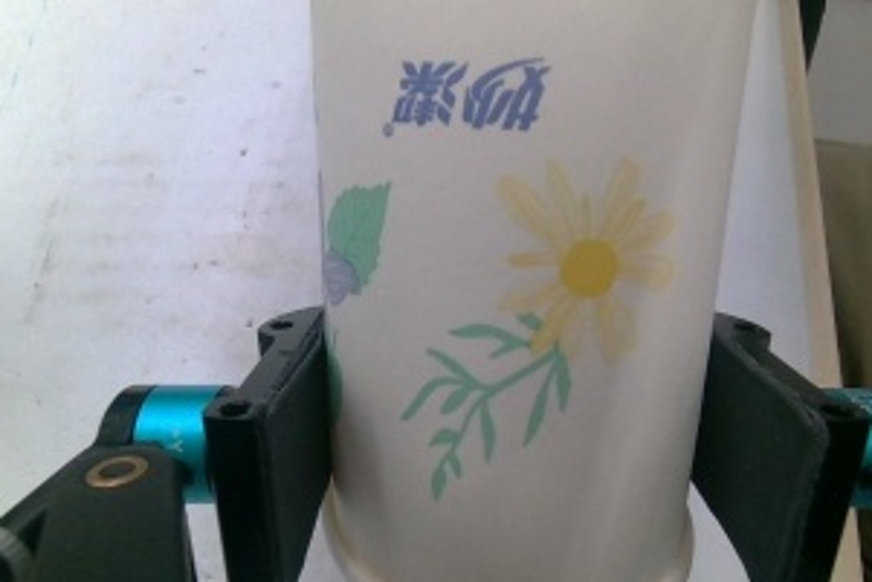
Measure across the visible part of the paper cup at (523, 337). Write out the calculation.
True span ≈ 5.1 cm
Opposite edges: (328, 337), (708, 337)
Span in the image = 708 - 328 = 380 px
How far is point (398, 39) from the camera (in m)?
0.069
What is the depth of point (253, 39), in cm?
25.2
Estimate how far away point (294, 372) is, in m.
0.086
